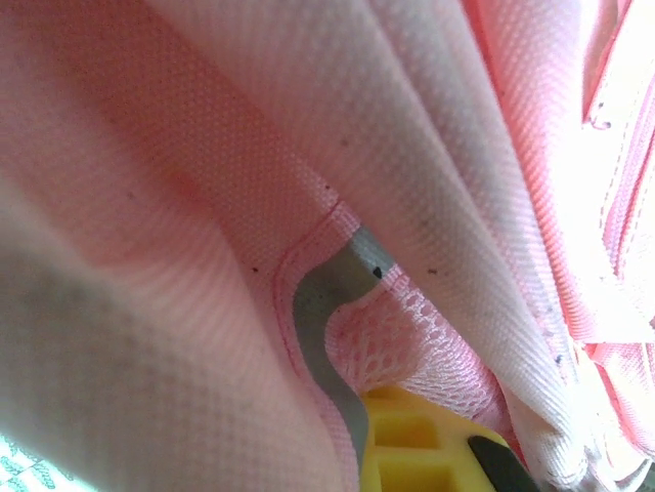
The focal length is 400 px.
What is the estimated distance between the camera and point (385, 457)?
5.8cm

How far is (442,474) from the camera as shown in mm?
58

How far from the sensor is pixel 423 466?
58mm

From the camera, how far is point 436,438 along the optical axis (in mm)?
67

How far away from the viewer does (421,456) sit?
0.059 m
